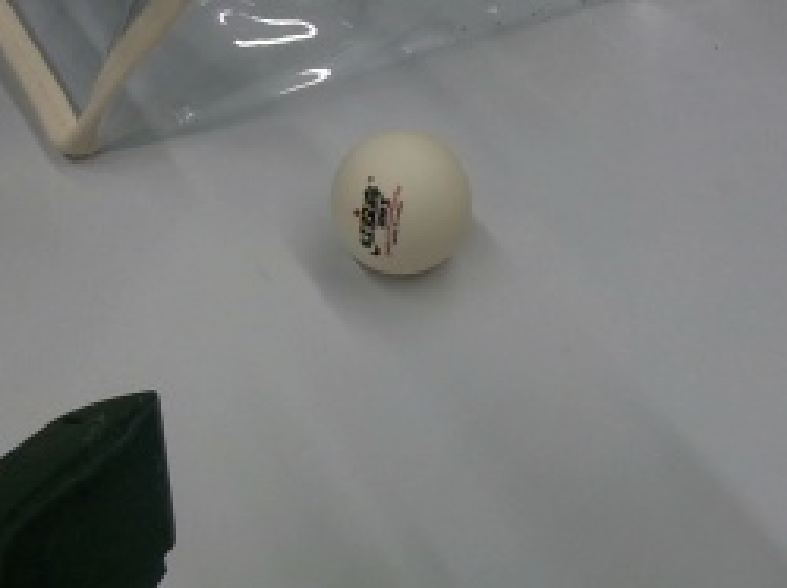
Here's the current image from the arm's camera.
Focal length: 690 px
object width the white ball seen at (401,196): 37 millimeters
range to the white ball seen at (401,196): 176 millimeters
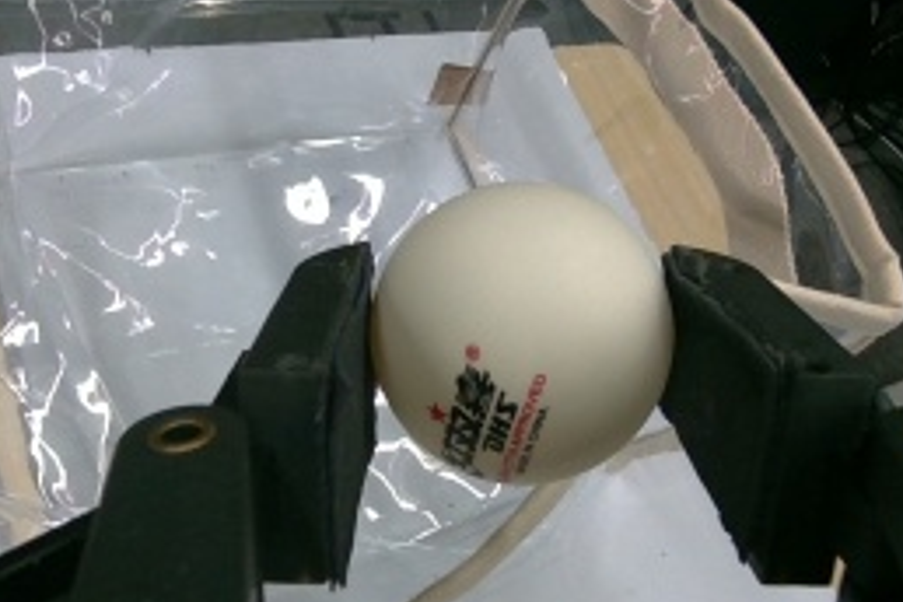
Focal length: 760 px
range to the bag seen at (134,96): 367 millimeters
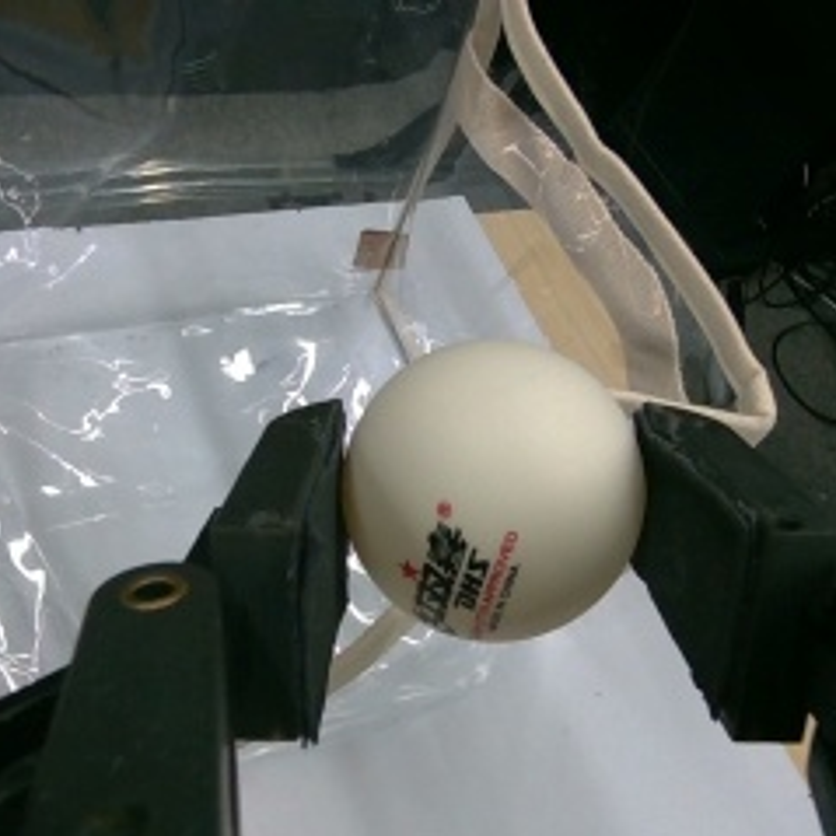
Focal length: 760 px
range to the bag seen at (124,222): 402 millimeters
